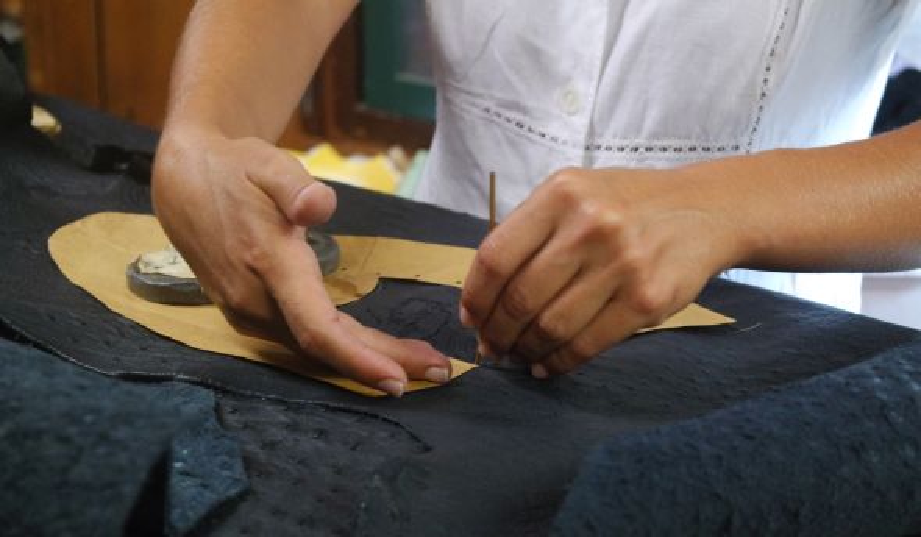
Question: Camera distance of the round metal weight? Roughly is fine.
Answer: about 982mm

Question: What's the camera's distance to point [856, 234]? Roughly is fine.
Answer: about 877mm

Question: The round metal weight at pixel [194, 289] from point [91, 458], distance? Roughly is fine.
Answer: about 321mm

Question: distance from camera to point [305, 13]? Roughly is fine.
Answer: about 1117mm

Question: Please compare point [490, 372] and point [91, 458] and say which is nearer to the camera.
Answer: point [91, 458]

